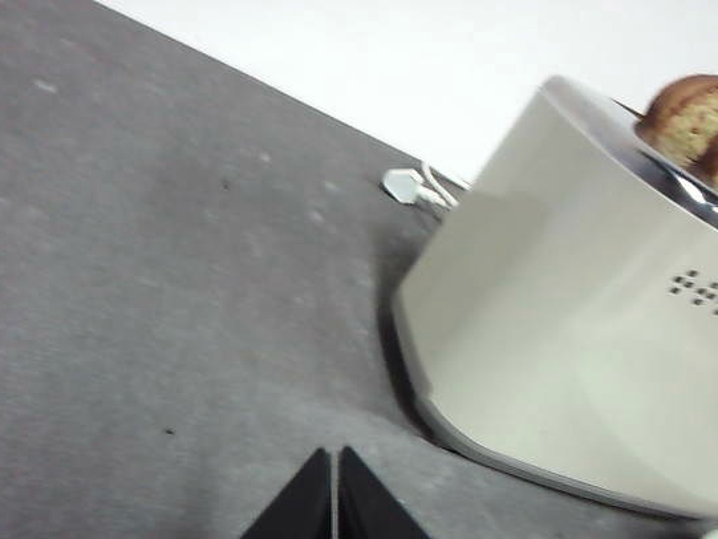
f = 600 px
Is the pointing axis of your fingers within 4 cm of the toaster located at (571,312)? True or false?
false

